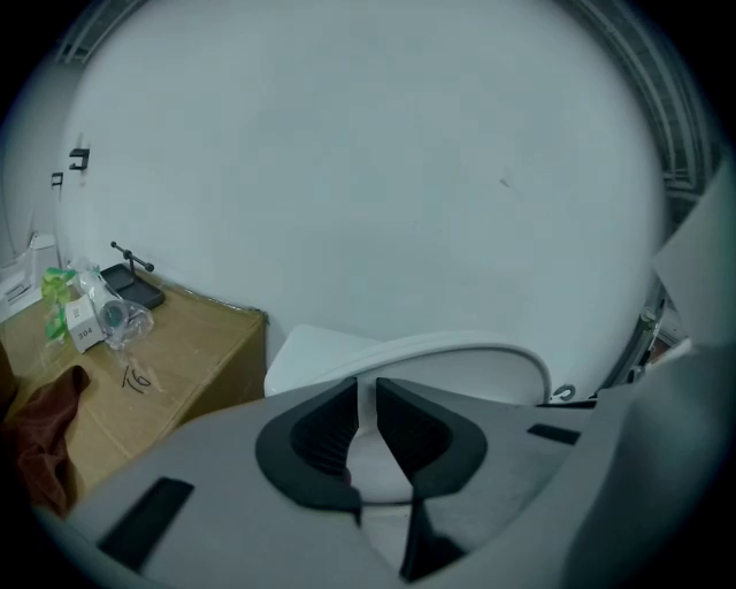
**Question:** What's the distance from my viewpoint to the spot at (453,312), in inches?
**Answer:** Depth: 13.5 in.

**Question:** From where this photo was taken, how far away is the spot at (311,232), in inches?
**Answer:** 11.0 in.

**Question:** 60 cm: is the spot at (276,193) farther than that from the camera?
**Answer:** Nope.

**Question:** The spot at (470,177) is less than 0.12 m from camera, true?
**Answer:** Nope.

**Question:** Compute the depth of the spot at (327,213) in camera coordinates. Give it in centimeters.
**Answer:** Approximately 27.0 cm.

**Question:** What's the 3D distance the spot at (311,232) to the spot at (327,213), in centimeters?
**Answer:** Somewhere around 4.3 cm.

